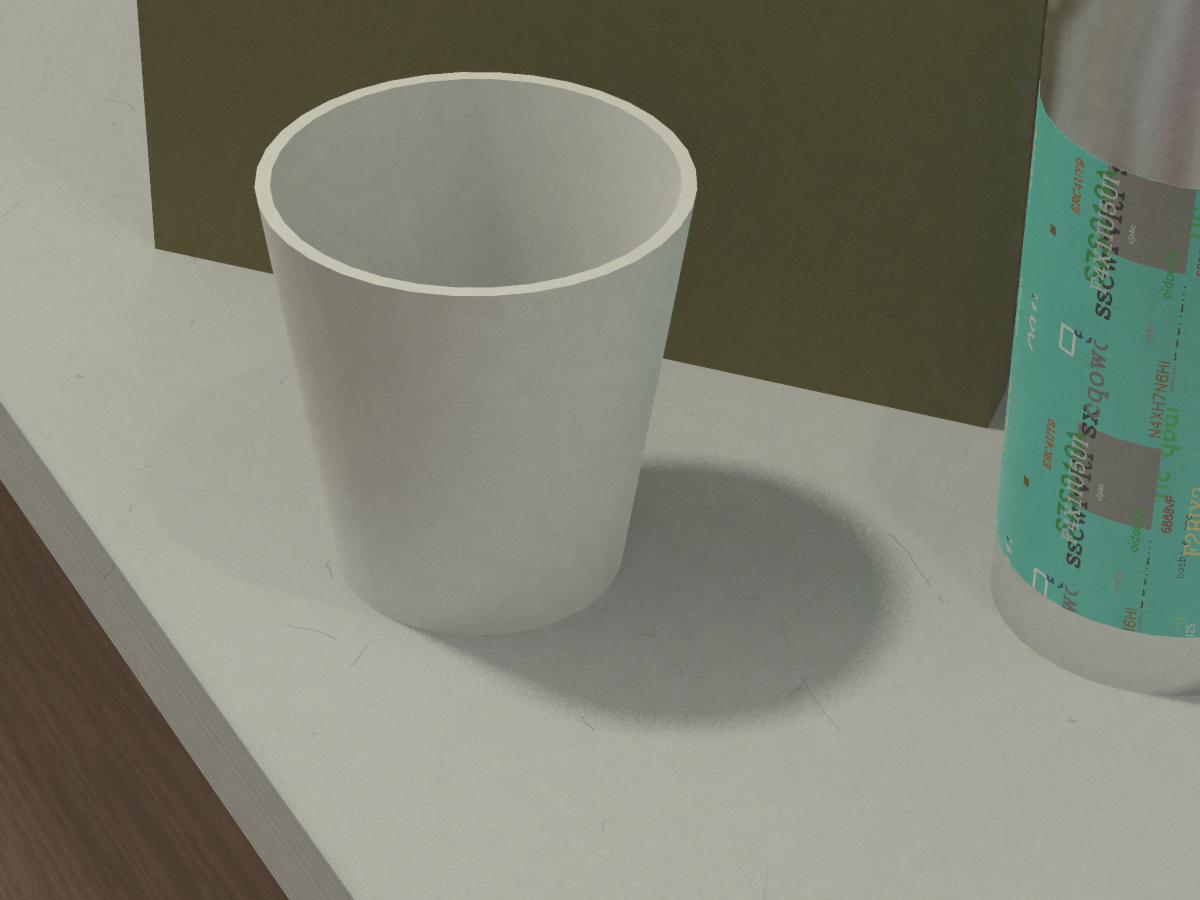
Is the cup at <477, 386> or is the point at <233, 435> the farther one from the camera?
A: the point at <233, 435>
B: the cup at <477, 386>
A

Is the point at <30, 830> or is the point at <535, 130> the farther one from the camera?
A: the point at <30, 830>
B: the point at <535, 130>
A

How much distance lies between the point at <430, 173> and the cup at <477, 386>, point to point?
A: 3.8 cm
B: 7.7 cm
B

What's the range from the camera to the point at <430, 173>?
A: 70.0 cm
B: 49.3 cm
A

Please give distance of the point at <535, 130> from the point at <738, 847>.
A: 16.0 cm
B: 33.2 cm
A

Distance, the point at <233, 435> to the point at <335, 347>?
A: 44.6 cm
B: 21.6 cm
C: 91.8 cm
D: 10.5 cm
D

